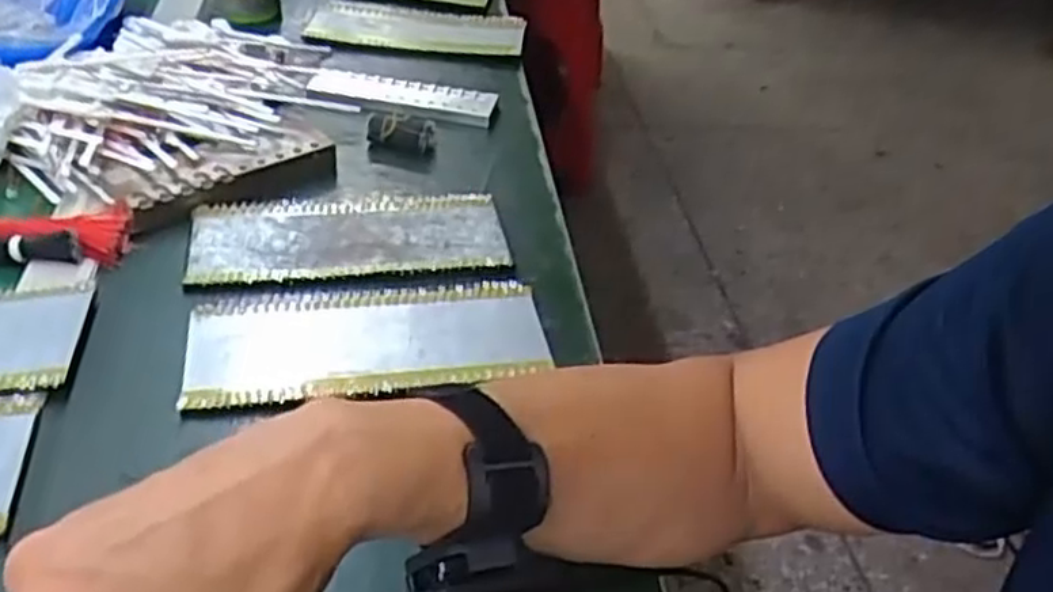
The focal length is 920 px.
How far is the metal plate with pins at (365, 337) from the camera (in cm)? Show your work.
Edges: (184, 356), (540, 322)
Actual size ≈ 20.6 cm
Apparent size = sqrt((540 - 184)^2 + (356 - 322)^2) = 358 px
Depth = focal length * actual size / apparent size = 920 * 20.6 / 358 = 52.9 cm
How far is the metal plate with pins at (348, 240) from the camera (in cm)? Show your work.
Edges: (187, 250), (503, 229)
Actual size ≈ 20.9 cm
Apparent size = sqrt((503 - 187)^2 + (250 - 229)^2) = 317 px
Depth = focal length * actual size / apparent size = 920 * 20.9 / 317 = 60.7 cm
